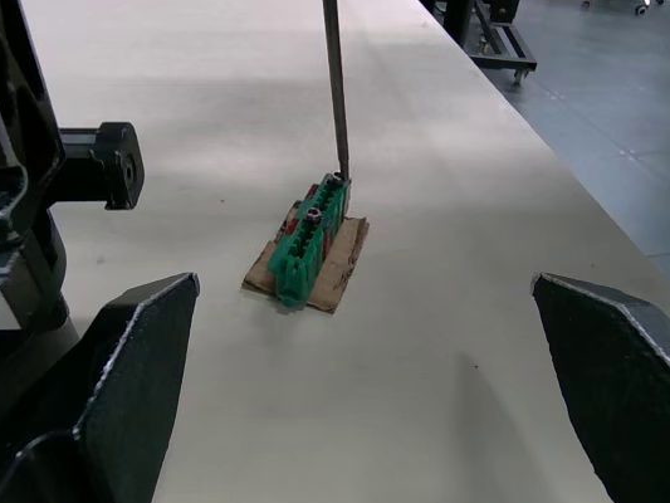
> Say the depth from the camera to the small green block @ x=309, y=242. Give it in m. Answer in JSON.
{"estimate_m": 0.134}
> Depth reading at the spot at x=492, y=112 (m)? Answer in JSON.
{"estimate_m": 0.239}
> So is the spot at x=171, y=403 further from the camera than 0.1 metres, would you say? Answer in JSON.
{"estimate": false}
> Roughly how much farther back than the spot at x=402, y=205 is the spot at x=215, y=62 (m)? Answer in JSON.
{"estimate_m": 0.085}
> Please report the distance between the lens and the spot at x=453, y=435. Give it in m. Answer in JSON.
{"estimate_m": 0.111}
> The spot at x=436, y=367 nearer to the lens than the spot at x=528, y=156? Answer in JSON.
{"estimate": true}
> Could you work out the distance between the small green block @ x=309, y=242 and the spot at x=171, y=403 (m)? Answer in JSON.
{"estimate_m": 0.062}
